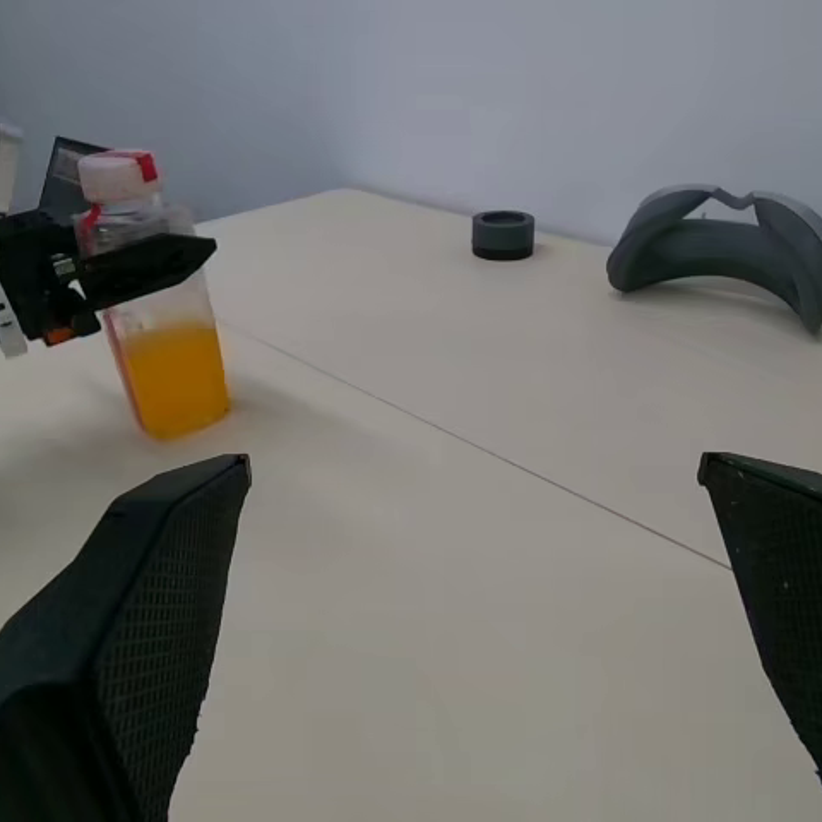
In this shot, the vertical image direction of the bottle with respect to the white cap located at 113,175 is down.
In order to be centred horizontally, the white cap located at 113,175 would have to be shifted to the right.
